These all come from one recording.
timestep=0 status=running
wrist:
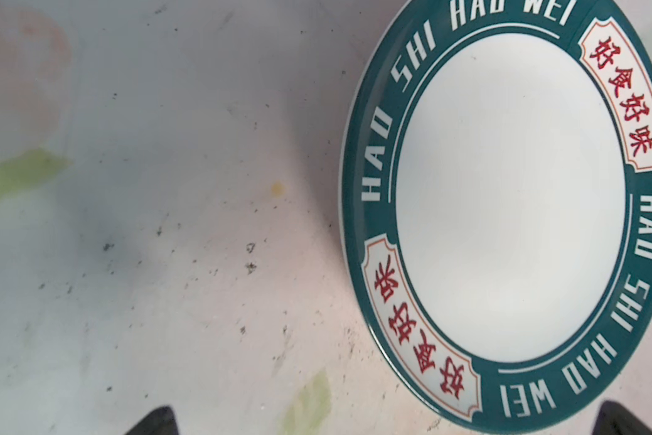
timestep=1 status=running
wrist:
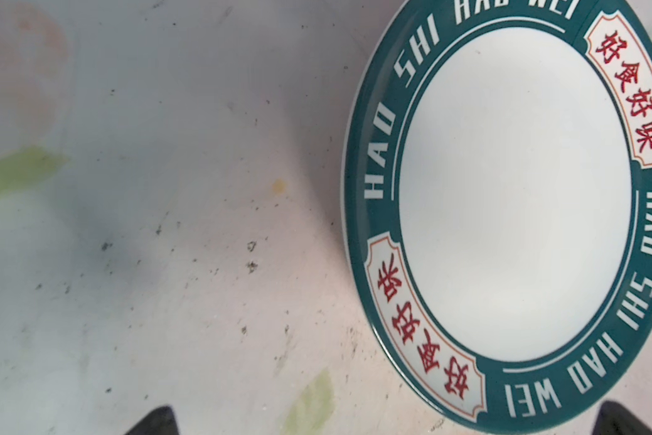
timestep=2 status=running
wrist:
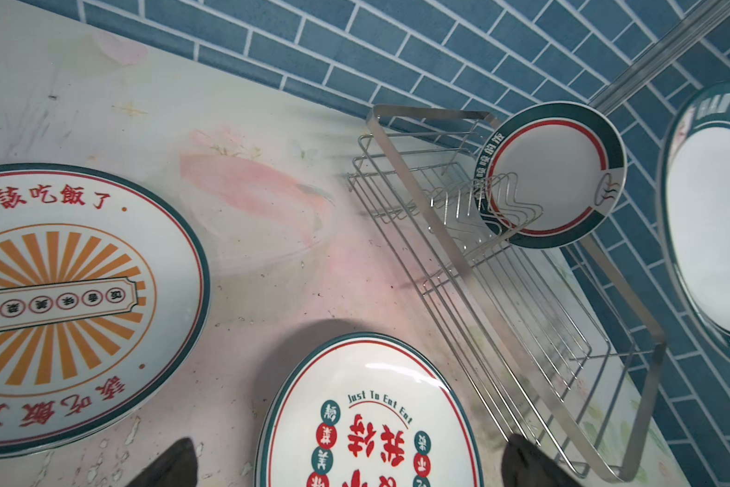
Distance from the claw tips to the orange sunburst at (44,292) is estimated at 0.23 meters.
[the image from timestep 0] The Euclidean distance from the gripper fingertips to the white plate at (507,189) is 0.12 meters.
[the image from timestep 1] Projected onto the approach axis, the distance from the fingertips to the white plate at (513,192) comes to 0.11 meters.
